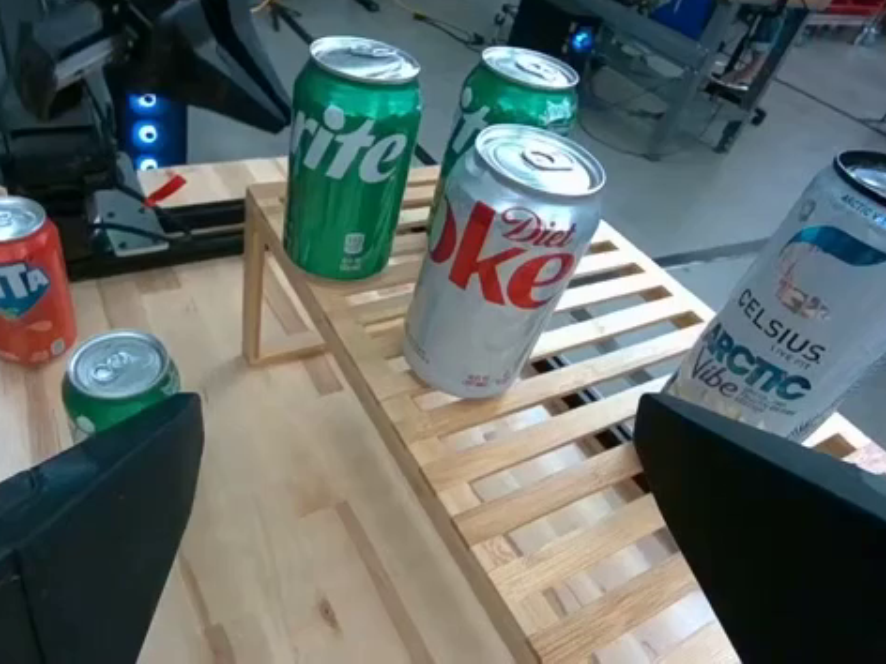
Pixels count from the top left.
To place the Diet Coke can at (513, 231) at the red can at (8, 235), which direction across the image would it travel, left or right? left
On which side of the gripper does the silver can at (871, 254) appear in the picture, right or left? right
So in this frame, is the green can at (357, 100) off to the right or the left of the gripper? left
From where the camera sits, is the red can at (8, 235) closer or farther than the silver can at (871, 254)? farther
